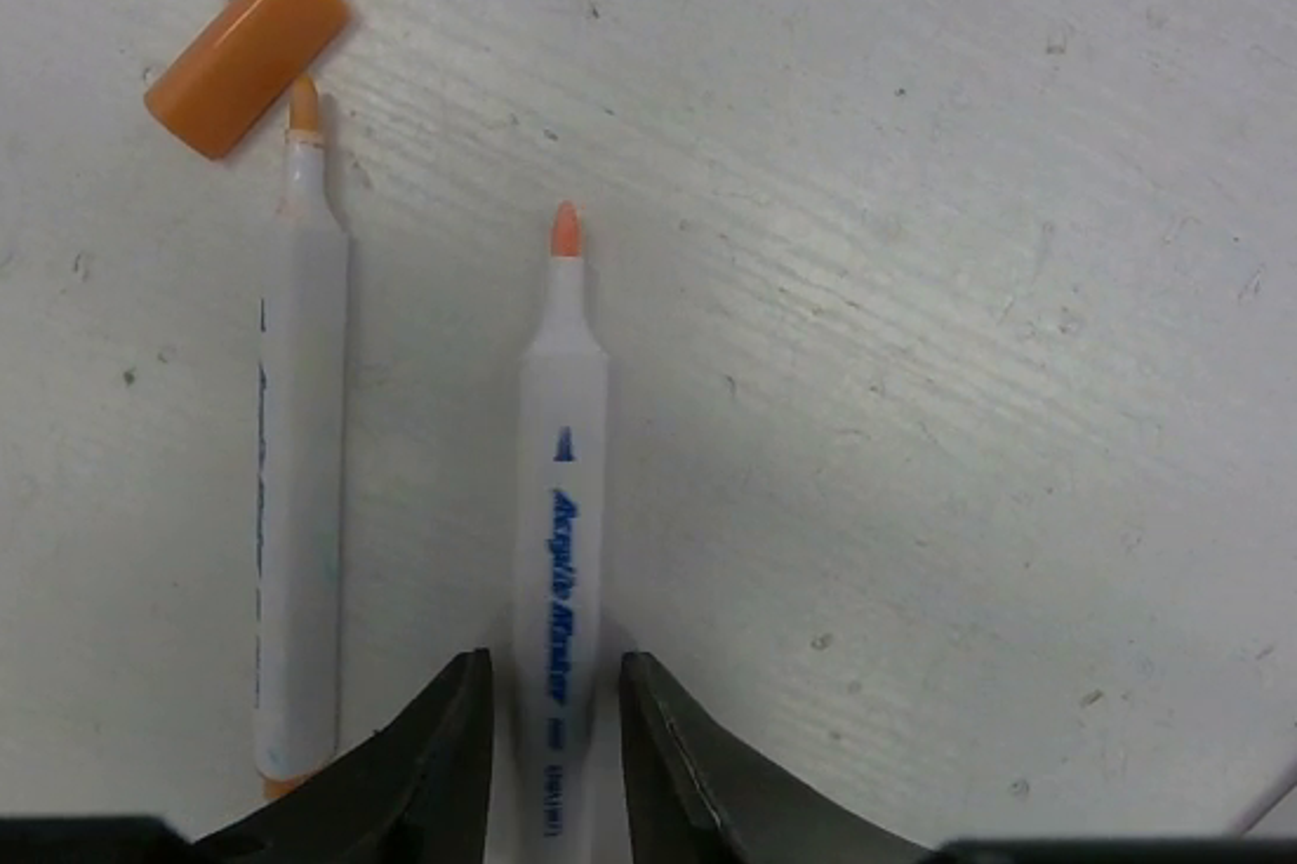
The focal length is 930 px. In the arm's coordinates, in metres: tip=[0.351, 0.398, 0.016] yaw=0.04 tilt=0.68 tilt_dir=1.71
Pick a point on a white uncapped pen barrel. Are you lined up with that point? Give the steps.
White uncapped pen barrel: pixel (556, 537)
Spot straight below the gripper: (553, 636)
Gap right in the picture ≈ 0.000 m
Gap up in the picture ≈ 0.016 m
Picture right, in the arm's axes = (cos(yaw), sin(yaw)) = (cos(0.04), sin(0.04)) = (0.999, 0.040)
Picture up, in the arm's axes = (-sin(yaw), cos(yaw)) = (-0.040, 0.999)
Move = gap right × picture right + gap up × picture up = 0.000 × (0.999, 0.040) + 0.016 × (-0.040, 0.999) = (-0.001, 0.016) m
Goal = tip + move = (0.351, 0.398) + (-0.001, 0.016) = (0.350, 0.414) m
Length of the move = √((-0.001)² + 0.016²) = 0.016 m
Lined up (within 0.02 m)? 0.016 < 0.02, so yes
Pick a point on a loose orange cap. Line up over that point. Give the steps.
Loose orange cap: pixel (250, 52)
Spot straight below the gripper: (553, 636)
Gap right in the picture ≈ -0.042 m
Gap up in the picture ≈ 0.086 m
Picture right, in the arm's axes = (cos(yaw), sin(yaw)) = (cos(0.04), sin(0.04)) = (0.999, 0.040)
Picture up, in the arm's axes = (-sin(yaw), cos(yaw)) = (-0.040, 0.999)
Move = gap right × picture right + gap up × picture up = -0.042 × (0.999, 0.040) + 0.086 × (-0.040, 0.999) = (-0.045, 0.084) m
Goal = tip + move = (0.351, 0.398) + (-0.045, 0.084) = (0.306, 0.482) m
Length of the move = √((-0.045)² + 0.084²) = 0.095 m
Lined up to begin with (within 0.02 m)? 0.095 ≥ 0.02, so no
